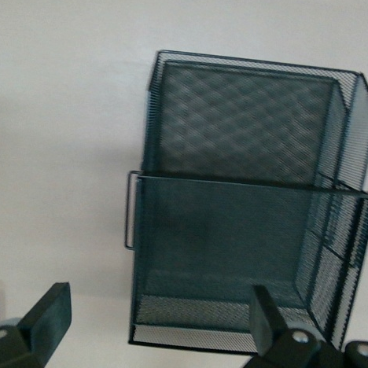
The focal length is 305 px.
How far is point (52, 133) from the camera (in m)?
0.44
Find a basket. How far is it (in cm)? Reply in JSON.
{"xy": [244, 203], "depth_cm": 45.9}
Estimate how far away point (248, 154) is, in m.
0.45
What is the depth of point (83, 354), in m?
0.53
